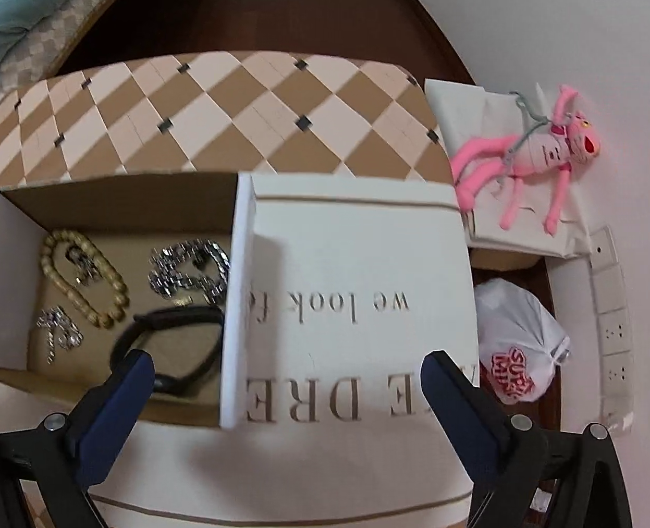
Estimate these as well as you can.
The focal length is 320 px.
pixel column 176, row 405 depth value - 15.8 centimeters
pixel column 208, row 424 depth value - 11.7 centimeters
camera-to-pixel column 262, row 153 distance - 23.8 centimeters
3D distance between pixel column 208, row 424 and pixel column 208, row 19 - 141.8 centimeters
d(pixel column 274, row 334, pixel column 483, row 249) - 52.5 centimeters
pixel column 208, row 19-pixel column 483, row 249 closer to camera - Pixel column 483, row 249
